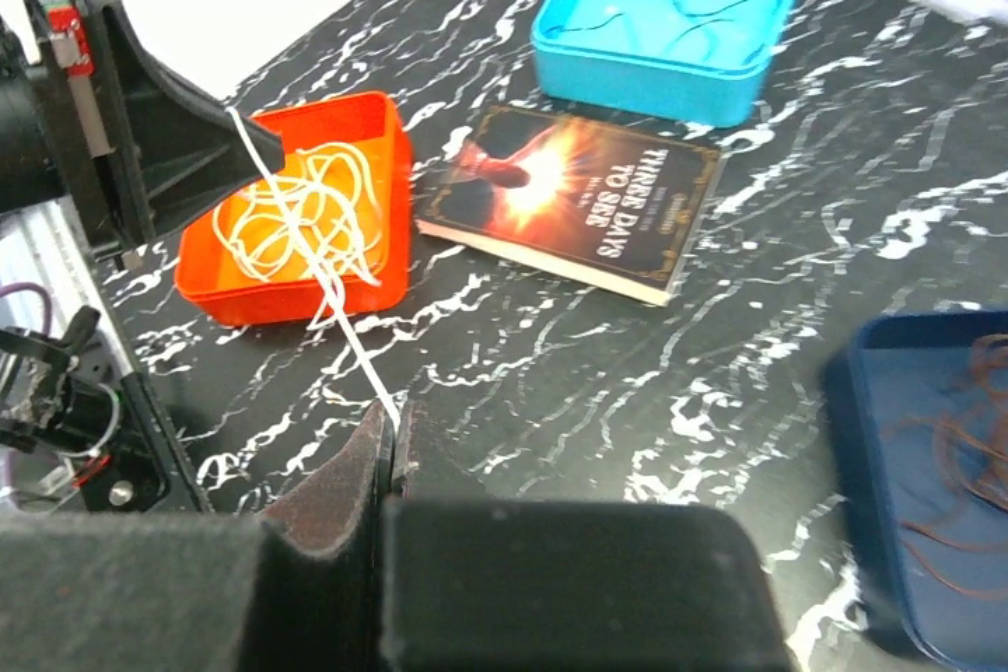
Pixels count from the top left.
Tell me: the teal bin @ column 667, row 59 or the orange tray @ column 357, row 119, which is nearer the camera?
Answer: the teal bin
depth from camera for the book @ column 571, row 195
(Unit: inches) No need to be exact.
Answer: approximately 19 in
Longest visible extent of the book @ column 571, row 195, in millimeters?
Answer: approximately 208 mm
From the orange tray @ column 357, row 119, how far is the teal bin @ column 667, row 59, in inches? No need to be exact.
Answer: approximately 10 in
